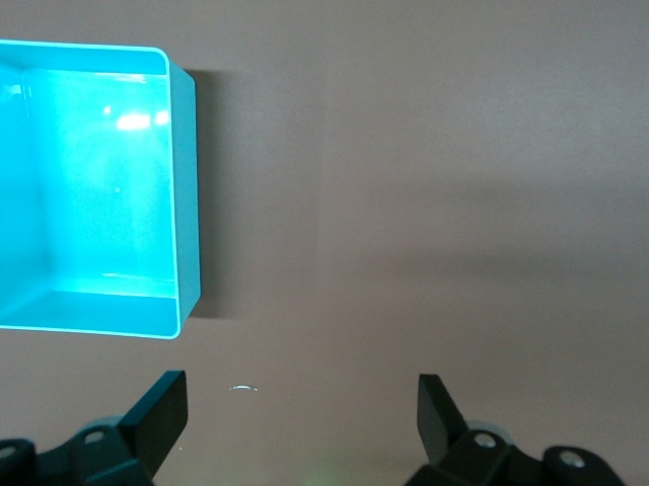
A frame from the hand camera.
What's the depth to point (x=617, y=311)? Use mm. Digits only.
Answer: 549
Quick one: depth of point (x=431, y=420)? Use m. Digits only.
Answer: 0.130
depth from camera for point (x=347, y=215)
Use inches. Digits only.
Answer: 20.7
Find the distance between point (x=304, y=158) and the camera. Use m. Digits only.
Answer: 0.509
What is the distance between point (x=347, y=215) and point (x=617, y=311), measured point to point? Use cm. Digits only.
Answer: 40.5
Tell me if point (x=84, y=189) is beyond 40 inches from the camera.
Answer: No.
